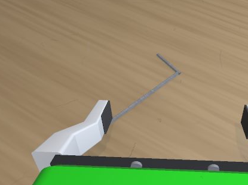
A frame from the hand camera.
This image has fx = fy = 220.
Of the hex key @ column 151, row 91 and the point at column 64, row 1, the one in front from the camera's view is the hex key @ column 151, row 91.
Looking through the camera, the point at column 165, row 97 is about 16.9 cm away.
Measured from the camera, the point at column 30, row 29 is 22.7 cm away.
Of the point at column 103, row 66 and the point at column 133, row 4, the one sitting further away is the point at column 133, row 4.
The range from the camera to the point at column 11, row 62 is 20.7 cm.
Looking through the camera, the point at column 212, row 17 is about 21.1 cm away.
